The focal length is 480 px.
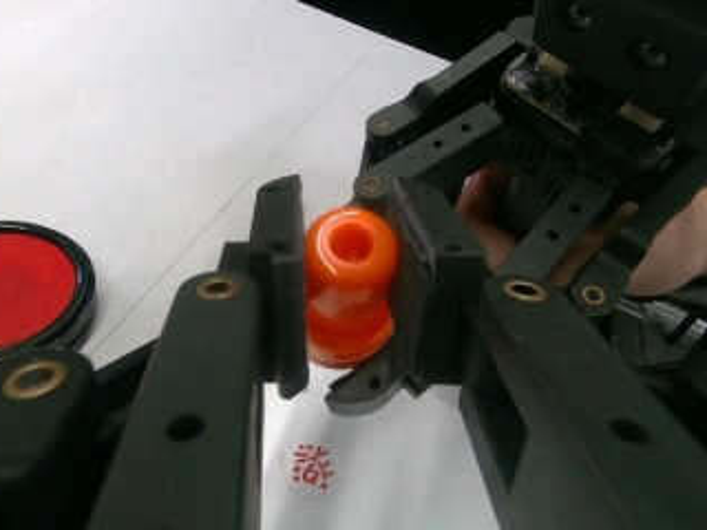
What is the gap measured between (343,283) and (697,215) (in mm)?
151

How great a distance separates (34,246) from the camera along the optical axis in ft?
0.59

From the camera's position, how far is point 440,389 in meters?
0.21

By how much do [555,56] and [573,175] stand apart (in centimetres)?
3.2

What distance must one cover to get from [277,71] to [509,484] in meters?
0.35

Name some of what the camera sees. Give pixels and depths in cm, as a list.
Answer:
- orange stamp (350,285): 9.3 cm

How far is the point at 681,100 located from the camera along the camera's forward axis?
0.11 m

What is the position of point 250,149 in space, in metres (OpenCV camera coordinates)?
(-0.062, -0.070, 0.284)

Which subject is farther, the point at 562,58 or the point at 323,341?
the point at 562,58

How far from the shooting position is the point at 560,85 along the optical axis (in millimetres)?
138

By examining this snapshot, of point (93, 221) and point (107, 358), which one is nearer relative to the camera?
point (107, 358)

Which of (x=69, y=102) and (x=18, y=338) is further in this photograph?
(x=69, y=102)

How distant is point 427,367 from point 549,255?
55 mm

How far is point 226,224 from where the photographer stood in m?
0.24

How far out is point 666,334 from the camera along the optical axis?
1.37 m

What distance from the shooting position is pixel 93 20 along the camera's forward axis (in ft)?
1.08

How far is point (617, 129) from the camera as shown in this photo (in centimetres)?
12.9

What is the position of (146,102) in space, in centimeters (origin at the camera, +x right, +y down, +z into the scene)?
(-12.8, -10.0, 28.5)
